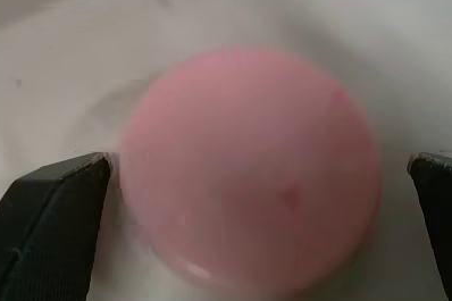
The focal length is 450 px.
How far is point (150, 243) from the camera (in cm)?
8.7
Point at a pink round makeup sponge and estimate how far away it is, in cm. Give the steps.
Location: (250, 168)
Opposite edges: (158, 79), (342, 263)
Size in pixels = √((342 - 158)² + (263 - 79)²) = 260 px
Actual size ≈ 5.4 cm
Depth = focal length × actual size / size in pixels = 450 × 5.4 / 260 = 9.3 cm
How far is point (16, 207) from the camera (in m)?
0.08
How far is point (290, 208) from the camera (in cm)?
8.5
